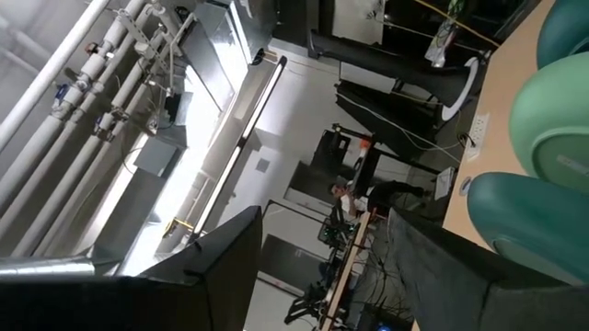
Q: Pixel x=572, y=274 nearer to the lens than pixel x=127, y=116? Reply YES or NO.
A: YES
Q: How far away does the darkest green plate located at x=525, y=221 sit from the point where this was shot? In metres, please. No need to be exact.
A: 0.2
Q: Tell me the distance from the camera to pixel x=500, y=103. In metres, please. No need to be exact.
A: 1.0
Q: Which of these two is further from the camera: pixel x=198, y=161, pixel x=196, y=97?
A: pixel x=198, y=161
Q: Calculate the distance from pixel x=127, y=116 to the darkest green plate located at x=525, y=221. In metres, please. No need to be exact.
A: 2.8
Q: Tell me the distance from the viewpoint to pixel x=178, y=173. In metres, please. No need to be exact.
A: 3.3
